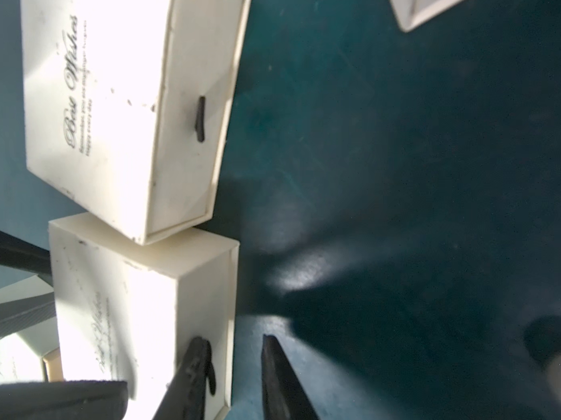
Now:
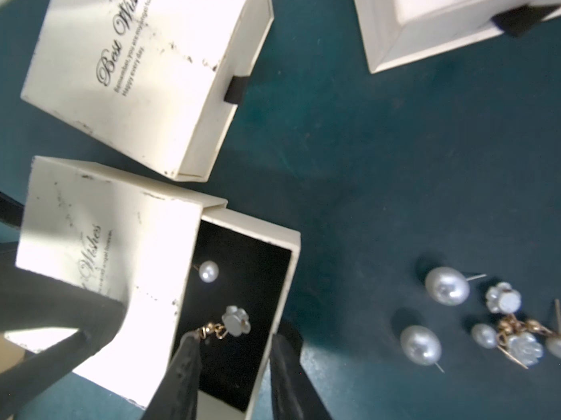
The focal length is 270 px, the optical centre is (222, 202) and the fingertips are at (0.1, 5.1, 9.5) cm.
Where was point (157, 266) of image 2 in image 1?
[147, 340]
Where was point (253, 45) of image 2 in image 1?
[226, 44]
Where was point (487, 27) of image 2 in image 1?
out of view
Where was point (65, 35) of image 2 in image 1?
[38, 102]
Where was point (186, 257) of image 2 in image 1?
[170, 335]
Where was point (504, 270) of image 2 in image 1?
out of view
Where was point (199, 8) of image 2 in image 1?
[128, 33]
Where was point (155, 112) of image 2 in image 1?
[113, 171]
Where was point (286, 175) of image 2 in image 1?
[300, 205]
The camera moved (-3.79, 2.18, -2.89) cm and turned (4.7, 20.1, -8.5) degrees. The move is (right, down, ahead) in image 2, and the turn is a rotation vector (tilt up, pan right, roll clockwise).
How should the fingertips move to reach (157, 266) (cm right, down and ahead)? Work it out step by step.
Same point in image 1: (147, 340)
Lens distortion: small
Corrected for the turn = (147, 340) rotated by (-4.7, -20.1, 8.5) degrees = (-8, 378)
Parallax in x = -8 - 157 = -165 px
Pixels from centre = -8 - 222 = -230 px
Depth = (focal length × move right - pixels from centre × move ahead) / parallax = (270 × (-3.79) - (-230) × (-2.89)) / (-165) = (-1023.3 - 664.7) / (-165) = -1688 / (-165) = 10.2 cm
Right of the camera = (x - centre x) × depth / focal length = (157 - 222) × 10.2 / 270 = -2.5 cm
Down from the camera = (y - centre y) × depth / focal length = (266 - 202) × 10.2 / 270 = 2.4 cm
From the fingertips = (right, down, depth) - fingertips = (-2.5, 2.4, 10.2) - (0.1, 5.1, 9.5) = (-2.6, -2.7, 0.7) cm
If I closed now, would that point be between the fingertips? no
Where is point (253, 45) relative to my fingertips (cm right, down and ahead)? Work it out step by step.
Same point in image 1: (226, 44)
Lens distortion: small
Corrected for the turn = (226, 44) rotated by (-4.7, -20.1, 8.5) degrees = (153, 62)
Parallax in x = 153 - 253 = -100 px
Pixels from centre = 153 - 222 = -69 px
Depth = (focal length × move right - pixels from centre × move ahead) / parallax = (270 × (-3.79) - (-69) × (-2.89)) / (-100) = (-1023.3 - 199.41) / (-100) = -1222.71 / (-100) = 12.2 cm
Right of the camera ≈ 1.4 cm
Down from the camera ≈ -6.6 cm
From the fingertips = (right, down, depth) - fingertips = (1.4, -6.6, 12.2) - (0.1, 5.1, 9.5) = (1.3, -11.7, 2.7) cm
If I closed now, would that point be between the fingertips? no
